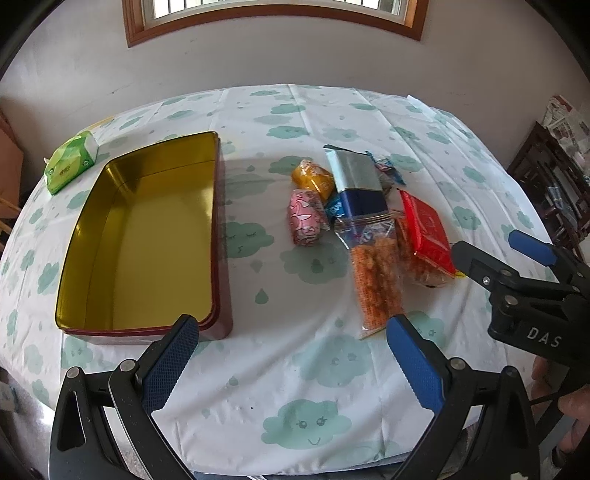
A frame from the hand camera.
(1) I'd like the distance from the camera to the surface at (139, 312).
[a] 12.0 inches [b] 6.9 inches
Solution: b
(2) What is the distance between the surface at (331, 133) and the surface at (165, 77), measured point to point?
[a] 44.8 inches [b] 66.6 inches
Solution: a
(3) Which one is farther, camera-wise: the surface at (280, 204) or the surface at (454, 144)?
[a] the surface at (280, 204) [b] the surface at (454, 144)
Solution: b
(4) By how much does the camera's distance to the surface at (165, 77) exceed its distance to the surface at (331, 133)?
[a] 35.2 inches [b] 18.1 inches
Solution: b
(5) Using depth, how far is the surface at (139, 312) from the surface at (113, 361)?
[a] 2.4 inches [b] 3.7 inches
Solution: a
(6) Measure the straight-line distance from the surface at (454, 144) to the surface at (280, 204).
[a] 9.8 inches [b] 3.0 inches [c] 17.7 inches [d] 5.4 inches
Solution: c
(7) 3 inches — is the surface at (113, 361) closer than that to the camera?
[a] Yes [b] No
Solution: b
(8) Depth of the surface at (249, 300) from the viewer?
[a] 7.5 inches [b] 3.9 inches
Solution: a
